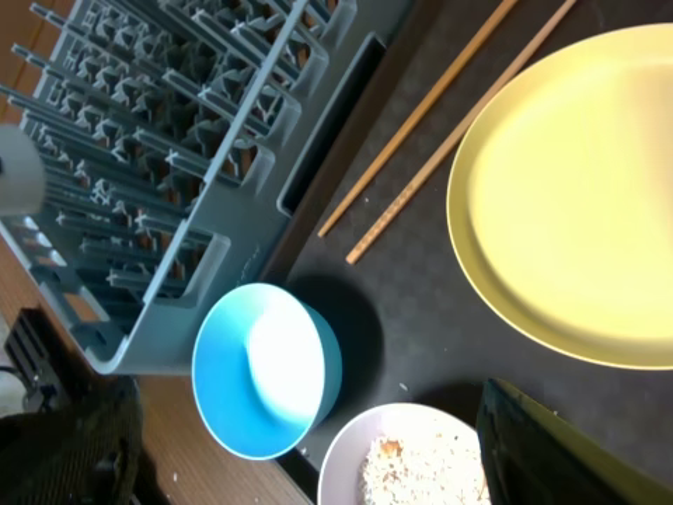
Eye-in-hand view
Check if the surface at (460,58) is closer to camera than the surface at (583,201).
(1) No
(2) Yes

(1)

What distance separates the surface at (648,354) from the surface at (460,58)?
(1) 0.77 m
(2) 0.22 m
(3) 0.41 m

(2)

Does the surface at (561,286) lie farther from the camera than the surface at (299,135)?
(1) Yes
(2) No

(2)

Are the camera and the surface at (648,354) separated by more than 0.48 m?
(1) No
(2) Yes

(1)

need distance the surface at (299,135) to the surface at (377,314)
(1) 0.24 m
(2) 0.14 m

(2)

